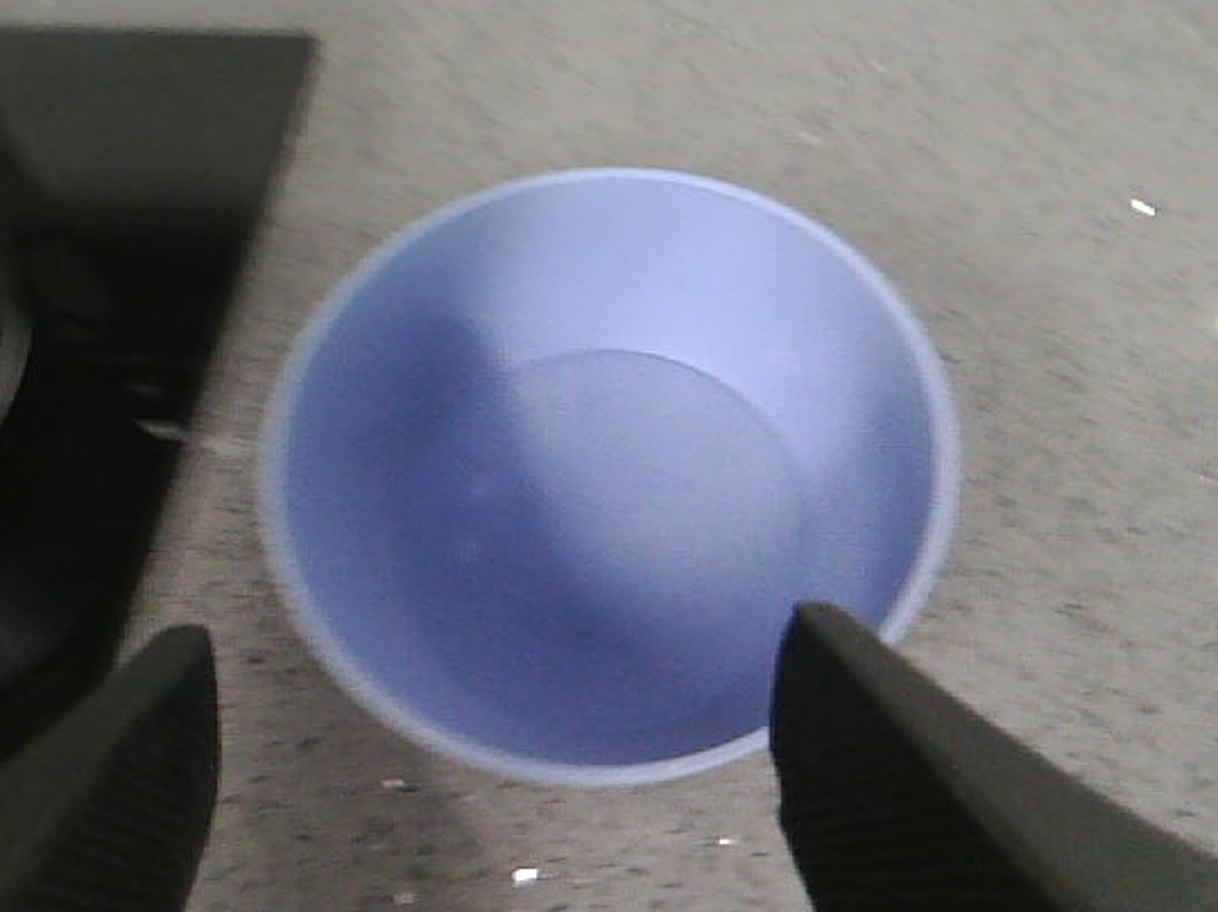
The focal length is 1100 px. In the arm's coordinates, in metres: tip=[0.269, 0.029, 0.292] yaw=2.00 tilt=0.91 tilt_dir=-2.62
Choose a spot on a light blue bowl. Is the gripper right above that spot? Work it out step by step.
Light blue bowl: at (616, 417)
Going straight down, the gripper lands at: (595, 901)
Gap right in the picture ~ 0.015 m
Gap up in the picture ~ 0.123 m
Picture right, in the arm's axes = (cos(yaw), sin(yaw)) = (cos(2.00), sin(2.00)) = (-0.416, 0.909)
Picture up, in the arm's axes = (-sin(yaw), cos(yaw)) = (-0.909, -0.416)
Move = gap right * picture right + gap up * picture up = 0.015 * (-0.416, 0.909) + 0.123 * (-0.909, -0.416) = (-0.118, -0.038) m
New position = tip + move = (0.269, 0.029) + (-0.118, -0.038) = (0.151, -0.009) m
Length of the move = sqrt((-0.118)**2 + (-0.038)**2) = 0.124 m
Lined up (within 0.02 m)? 0.124 >= 0.02, so no
